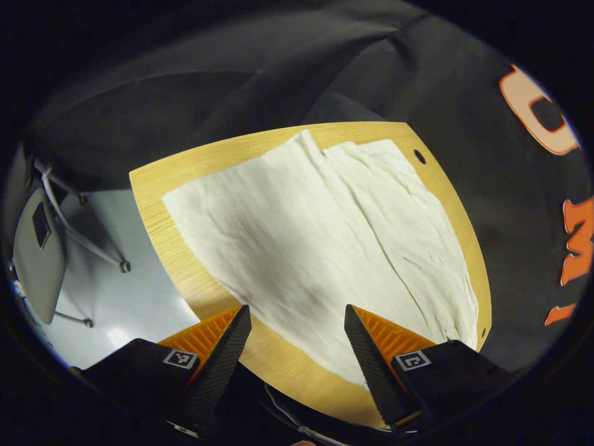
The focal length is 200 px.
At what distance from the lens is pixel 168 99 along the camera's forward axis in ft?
1.14

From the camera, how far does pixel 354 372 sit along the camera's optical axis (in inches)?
7.16

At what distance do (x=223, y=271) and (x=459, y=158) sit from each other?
762 millimetres

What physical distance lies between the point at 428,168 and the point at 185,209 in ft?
2.08

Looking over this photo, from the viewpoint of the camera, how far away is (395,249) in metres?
0.29

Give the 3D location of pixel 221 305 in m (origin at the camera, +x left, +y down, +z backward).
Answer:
(0.075, 0.093, -0.171)

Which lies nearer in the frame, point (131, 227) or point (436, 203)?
point (436, 203)

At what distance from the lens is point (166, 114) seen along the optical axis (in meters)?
0.40

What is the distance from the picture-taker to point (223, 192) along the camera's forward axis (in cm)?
21.2

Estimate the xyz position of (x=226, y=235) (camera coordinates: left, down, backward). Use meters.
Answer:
(0.073, 0.014, -0.197)

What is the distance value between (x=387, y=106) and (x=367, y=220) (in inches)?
22.81

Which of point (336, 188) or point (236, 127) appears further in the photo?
point (236, 127)

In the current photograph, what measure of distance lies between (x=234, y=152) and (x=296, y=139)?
0.10 m

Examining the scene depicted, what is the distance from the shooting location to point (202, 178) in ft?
0.68

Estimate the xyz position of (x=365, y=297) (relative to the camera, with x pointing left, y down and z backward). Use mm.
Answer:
(-92, 113, -240)

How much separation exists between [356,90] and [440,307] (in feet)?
2.44

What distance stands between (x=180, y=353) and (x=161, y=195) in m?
0.18

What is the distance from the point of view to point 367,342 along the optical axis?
87 mm

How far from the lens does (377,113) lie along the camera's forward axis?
0.58 meters

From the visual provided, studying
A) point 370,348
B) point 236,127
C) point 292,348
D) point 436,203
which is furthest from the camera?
point 236,127

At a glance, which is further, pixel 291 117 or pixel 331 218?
pixel 291 117

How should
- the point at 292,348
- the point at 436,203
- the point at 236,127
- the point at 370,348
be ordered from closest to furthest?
the point at 370,348 < the point at 292,348 < the point at 436,203 < the point at 236,127

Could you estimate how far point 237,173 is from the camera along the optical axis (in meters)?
0.23
